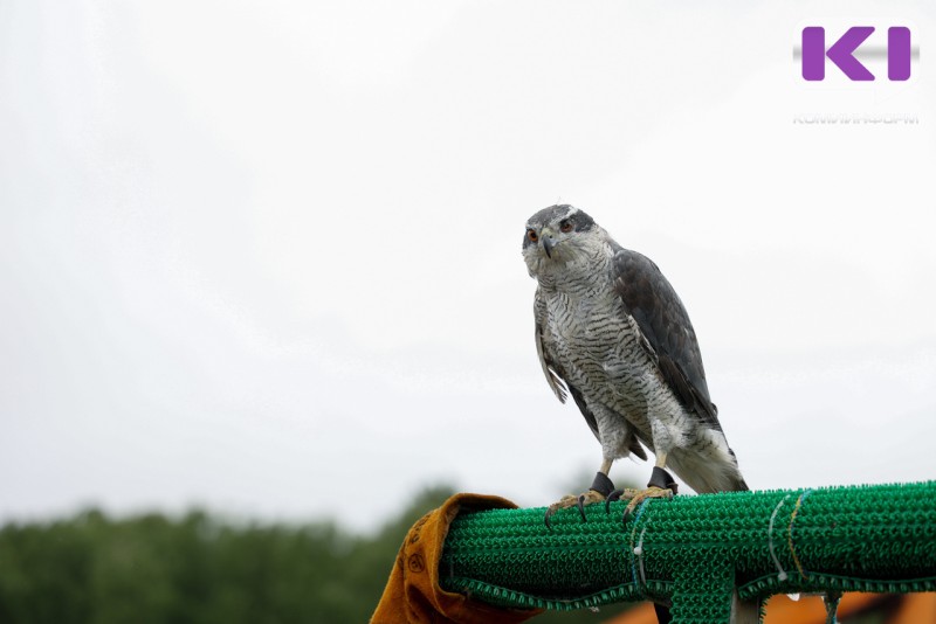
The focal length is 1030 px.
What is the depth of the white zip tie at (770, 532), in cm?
224.0
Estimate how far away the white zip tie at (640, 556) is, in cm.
254.9
